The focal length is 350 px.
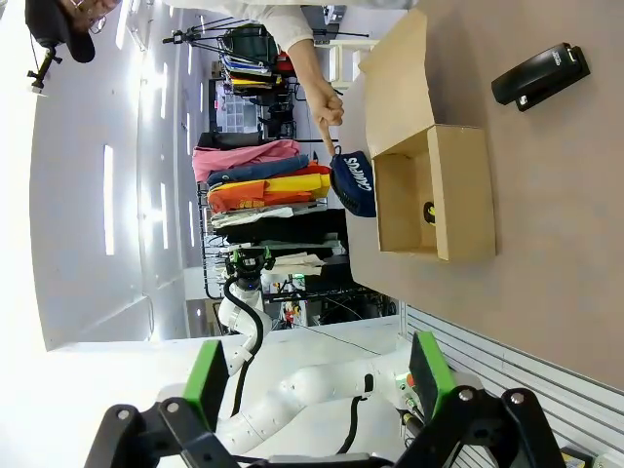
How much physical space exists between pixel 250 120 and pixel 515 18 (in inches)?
277.37

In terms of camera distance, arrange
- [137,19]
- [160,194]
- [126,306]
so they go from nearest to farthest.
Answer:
[126,306], [137,19], [160,194]

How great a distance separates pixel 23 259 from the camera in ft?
5.617

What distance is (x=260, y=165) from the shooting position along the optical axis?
6.810 ft

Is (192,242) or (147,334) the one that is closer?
(147,334)

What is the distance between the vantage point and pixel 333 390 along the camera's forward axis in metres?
0.886

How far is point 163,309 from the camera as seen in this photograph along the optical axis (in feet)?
15.319

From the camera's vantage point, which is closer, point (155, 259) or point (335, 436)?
point (335, 436)

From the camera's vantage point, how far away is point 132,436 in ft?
0.268

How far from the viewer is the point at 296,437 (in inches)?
63.42

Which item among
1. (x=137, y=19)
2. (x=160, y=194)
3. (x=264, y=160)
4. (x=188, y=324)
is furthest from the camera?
(x=188, y=324)

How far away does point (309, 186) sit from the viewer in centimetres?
207.8

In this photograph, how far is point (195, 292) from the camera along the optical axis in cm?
620.1

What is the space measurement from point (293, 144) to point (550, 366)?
2.000m

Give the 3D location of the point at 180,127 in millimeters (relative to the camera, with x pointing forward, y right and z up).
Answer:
(5957, -2402, 2075)

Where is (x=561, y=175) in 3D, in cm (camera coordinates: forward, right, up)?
(31.9, 27.4, 7.1)

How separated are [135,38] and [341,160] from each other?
4407 millimetres

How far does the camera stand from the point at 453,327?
80.0 centimetres

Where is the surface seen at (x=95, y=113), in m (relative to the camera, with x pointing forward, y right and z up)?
(2.775, -2.063, 1.208)

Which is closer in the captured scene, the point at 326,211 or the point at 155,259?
the point at 326,211

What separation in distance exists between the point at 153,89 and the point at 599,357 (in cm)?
572.4

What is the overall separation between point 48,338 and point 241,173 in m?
1.693

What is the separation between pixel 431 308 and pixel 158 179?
204.37 inches
